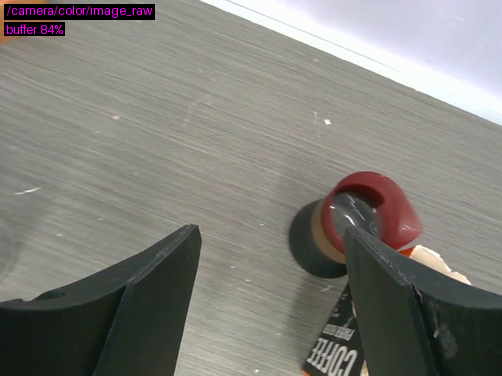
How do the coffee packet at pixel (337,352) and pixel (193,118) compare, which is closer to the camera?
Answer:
The coffee packet at pixel (337,352).
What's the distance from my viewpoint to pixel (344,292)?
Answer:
Approximately 36.5 centimeters.
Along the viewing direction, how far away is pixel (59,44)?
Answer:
Approximately 44.2 centimeters.
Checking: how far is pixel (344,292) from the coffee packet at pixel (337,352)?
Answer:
Approximately 8.9 centimeters.
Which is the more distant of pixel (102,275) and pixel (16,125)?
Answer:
Pixel (16,125).
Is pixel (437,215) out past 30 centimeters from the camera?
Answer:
Yes.
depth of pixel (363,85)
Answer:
Approximately 46.2 centimeters.
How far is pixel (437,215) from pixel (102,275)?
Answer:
Approximately 42.1 centimeters.
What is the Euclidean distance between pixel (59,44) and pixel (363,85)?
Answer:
Approximately 39.7 centimeters.
